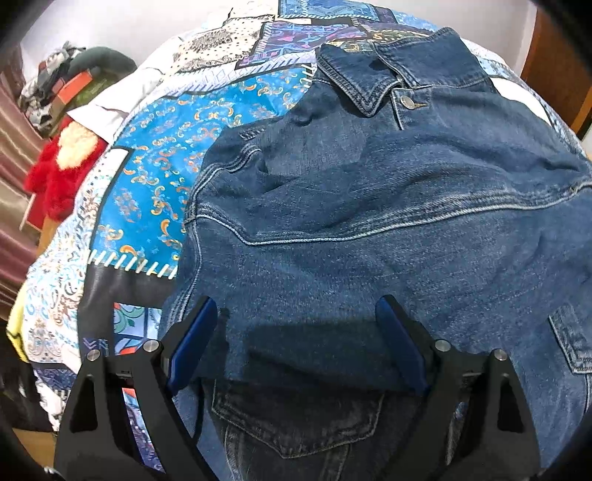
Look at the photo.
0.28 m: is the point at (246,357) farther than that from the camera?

no

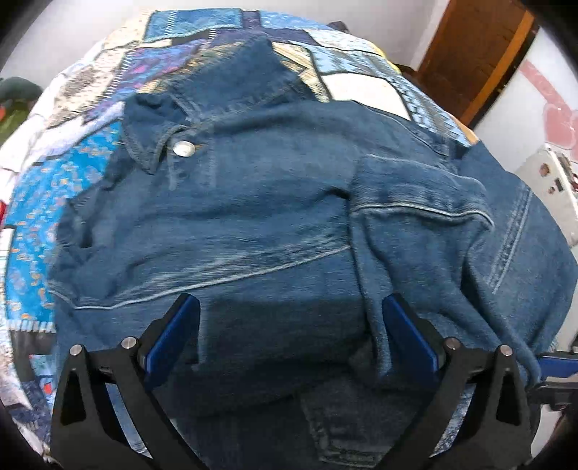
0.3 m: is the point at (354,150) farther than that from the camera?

no

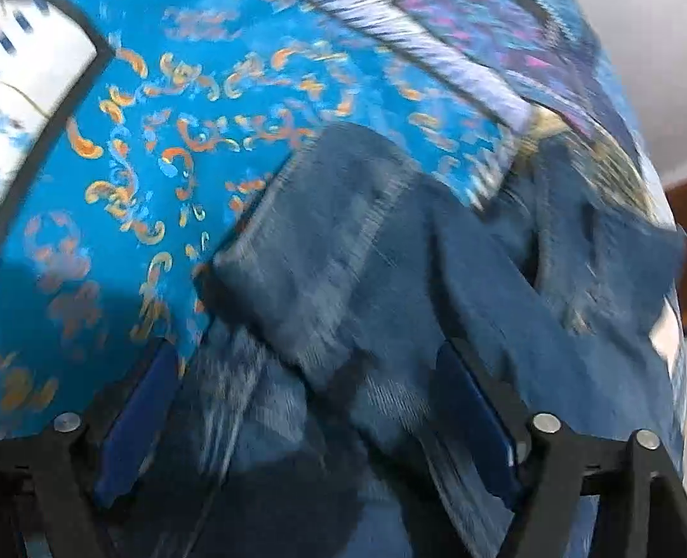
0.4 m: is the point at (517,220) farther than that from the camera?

no

